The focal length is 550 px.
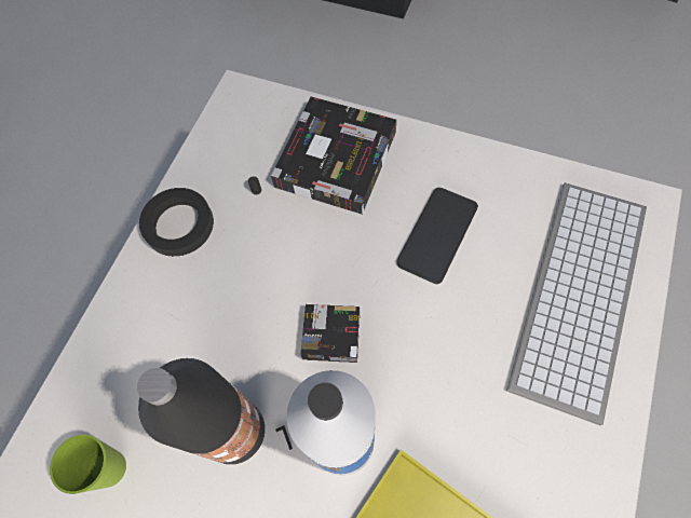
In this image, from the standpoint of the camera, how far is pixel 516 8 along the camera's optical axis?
80.95 inches

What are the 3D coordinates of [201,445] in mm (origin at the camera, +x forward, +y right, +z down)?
(563, -147, 189)

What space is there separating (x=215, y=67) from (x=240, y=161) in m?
1.20

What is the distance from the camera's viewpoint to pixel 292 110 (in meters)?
1.00

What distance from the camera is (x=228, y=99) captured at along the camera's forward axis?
101.5 centimetres

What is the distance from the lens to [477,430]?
2.481 feet

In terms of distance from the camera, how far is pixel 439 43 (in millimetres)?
1999

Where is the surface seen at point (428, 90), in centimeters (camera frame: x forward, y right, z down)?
(191.3, 28.6, -58.5)

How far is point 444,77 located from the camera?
6.346 feet

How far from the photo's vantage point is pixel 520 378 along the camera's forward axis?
30.16 inches

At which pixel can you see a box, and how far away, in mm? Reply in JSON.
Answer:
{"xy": [335, 154], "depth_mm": 909}

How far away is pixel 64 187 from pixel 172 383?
1565 mm

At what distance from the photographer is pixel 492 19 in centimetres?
203.7

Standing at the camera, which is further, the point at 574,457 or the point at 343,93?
the point at 343,93

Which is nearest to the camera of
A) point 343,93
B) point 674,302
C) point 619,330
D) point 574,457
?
point 574,457

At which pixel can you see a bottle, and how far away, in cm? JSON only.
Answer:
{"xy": [199, 412], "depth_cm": 52.8}

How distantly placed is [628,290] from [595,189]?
0.18 metres

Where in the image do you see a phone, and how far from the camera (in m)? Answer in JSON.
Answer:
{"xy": [437, 235], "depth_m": 0.872}

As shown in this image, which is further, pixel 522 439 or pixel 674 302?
pixel 674 302

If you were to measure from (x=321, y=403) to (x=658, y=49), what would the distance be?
80.36 inches
